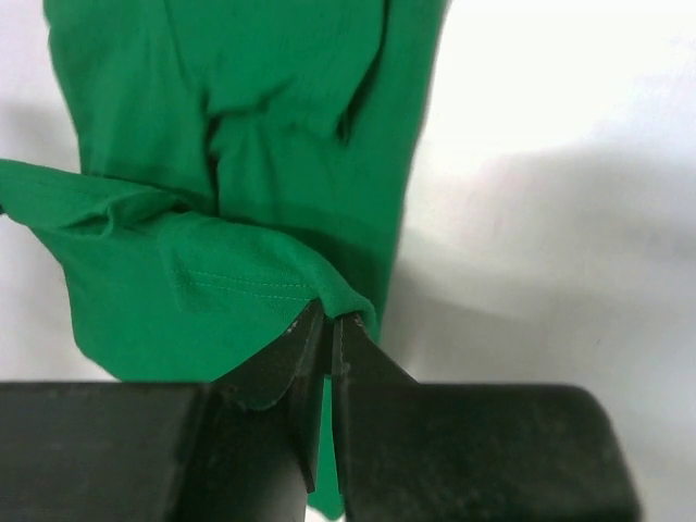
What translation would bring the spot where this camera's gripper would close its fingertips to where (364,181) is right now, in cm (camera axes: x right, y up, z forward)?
(1.3, 5.1, 2.1)

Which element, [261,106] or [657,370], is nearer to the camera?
[657,370]

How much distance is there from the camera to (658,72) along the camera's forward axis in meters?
0.121

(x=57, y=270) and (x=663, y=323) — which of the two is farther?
(x=57, y=270)

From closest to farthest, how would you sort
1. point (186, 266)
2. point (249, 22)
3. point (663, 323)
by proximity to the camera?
point (663, 323) < point (249, 22) < point (186, 266)

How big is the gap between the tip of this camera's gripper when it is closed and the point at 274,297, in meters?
0.035

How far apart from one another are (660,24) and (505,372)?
12.5cm

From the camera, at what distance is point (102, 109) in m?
0.232

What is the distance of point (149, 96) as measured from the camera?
0.212m

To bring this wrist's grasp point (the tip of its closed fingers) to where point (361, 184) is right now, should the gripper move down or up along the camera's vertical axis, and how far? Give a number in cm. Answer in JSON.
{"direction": "up", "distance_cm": 5.0}

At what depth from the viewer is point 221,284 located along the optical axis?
18.9 centimetres

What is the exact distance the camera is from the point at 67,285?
29.7 cm

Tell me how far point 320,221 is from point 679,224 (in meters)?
0.126

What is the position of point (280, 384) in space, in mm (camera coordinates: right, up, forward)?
(-13, -21, 78)

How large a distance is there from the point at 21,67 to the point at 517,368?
1.104 feet

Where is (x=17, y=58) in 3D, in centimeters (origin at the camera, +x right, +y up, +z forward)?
(-20.9, 13.2, 26.6)

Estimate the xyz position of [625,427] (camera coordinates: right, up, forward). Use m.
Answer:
(0.102, -0.059, 0.155)

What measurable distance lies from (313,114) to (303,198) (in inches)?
1.39

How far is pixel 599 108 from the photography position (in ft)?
0.428

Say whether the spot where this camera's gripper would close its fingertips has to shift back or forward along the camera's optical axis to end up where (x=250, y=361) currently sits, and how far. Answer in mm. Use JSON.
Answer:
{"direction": "back", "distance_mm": 57}

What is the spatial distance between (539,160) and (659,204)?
38 mm

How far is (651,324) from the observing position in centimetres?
14.1

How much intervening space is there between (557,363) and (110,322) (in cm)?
27.0

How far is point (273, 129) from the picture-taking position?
18.3cm

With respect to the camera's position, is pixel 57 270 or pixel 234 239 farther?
pixel 57 270

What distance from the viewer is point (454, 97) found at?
0.492 feet

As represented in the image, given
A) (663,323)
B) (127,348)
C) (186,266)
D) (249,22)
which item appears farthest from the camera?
(127,348)
